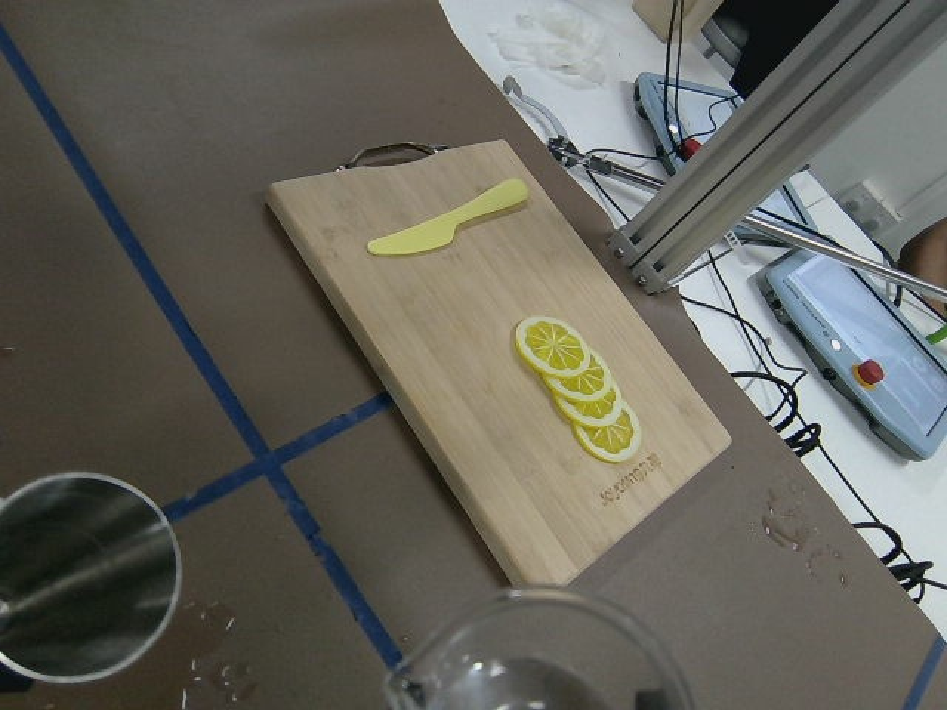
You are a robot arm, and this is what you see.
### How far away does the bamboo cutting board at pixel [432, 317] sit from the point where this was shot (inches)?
19

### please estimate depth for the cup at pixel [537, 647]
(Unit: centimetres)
25

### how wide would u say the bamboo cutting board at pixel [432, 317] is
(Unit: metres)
0.32

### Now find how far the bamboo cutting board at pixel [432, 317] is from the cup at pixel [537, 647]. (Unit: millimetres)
266

